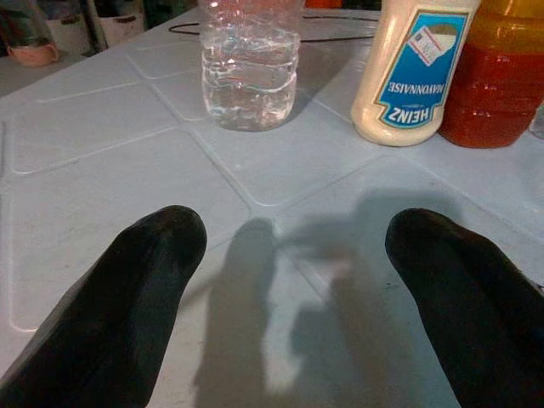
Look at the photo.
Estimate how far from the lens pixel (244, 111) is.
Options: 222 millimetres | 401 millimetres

222 millimetres

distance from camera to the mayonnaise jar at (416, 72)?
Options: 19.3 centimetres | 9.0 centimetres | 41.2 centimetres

19.3 centimetres

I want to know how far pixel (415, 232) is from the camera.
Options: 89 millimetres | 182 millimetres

89 millimetres

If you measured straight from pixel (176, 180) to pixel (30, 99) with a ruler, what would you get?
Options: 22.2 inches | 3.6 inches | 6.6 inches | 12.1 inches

6.6 inches

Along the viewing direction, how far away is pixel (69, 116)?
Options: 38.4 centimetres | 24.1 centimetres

24.1 centimetres

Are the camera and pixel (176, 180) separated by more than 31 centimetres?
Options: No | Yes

No

